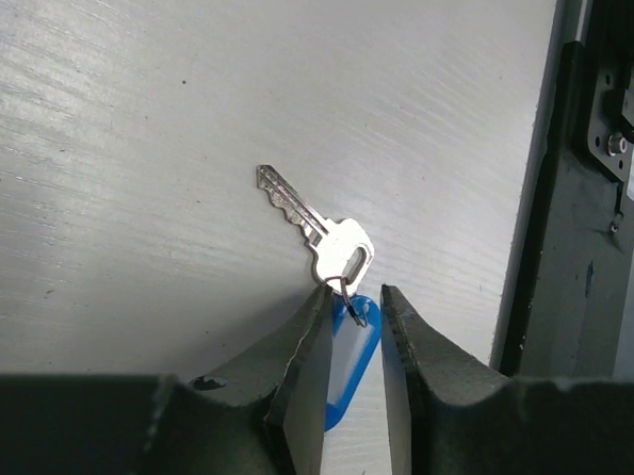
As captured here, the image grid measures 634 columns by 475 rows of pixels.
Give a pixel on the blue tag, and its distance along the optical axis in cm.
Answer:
(351, 355), 15.9 cm

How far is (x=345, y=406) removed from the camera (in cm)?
15.7

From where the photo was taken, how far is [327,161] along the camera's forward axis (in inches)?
5.84

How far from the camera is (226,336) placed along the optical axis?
13.1 cm

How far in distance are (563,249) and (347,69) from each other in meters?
0.18

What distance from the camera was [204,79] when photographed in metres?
0.12

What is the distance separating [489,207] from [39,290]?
171 mm

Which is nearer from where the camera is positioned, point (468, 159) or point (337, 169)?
point (337, 169)

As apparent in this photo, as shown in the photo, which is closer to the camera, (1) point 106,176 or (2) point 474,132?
(1) point 106,176

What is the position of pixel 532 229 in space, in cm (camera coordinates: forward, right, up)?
(24.6, 12.0, 0.4)

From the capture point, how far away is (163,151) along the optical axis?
0.12m

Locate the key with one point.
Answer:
(315, 228)

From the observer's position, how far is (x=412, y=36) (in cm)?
16.8

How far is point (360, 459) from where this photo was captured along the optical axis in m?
0.16

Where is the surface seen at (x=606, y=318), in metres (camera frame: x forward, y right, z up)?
(0.294, 0.197, -0.056)

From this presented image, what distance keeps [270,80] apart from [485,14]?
0.12 m

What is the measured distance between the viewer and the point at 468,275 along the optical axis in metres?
0.20

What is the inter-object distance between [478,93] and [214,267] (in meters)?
0.14

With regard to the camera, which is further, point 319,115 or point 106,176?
point 319,115
